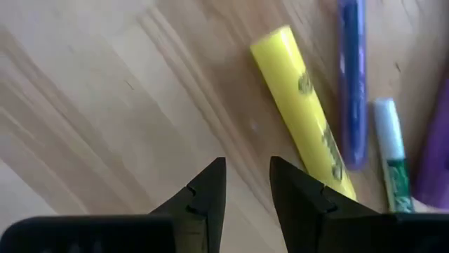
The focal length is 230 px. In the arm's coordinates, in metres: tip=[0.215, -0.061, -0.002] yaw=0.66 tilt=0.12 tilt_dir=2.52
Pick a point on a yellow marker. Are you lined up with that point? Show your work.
Yellow marker: at (298, 113)
Where the gripper would land: (249, 155)
Offset right in the picture ≈ 0.021 m
Offset up in the picture ≈ 0.024 m
Picture right, in the arm's axes = (cos(yaw), sin(yaw)) = (cos(0.66), sin(0.66)) = (0.790, 0.613)
Picture up, in the arm's axes = (-sin(yaw), cos(yaw)) = (-0.613, 0.790)
Move = offset right · picture right + offset up · picture up = 0.021 · (0.790, 0.613) + 0.024 · (-0.613, 0.790) = (0.002, 0.032) m
Goal = tip + move = (0.215, -0.061) + (0.002, 0.032) = (0.217, -0.029) m
Distance to move = √(0.002² + 0.032²) = 0.032 m
Lined up (within 0.02 m)? 0.032 ≥ 0.02, so no
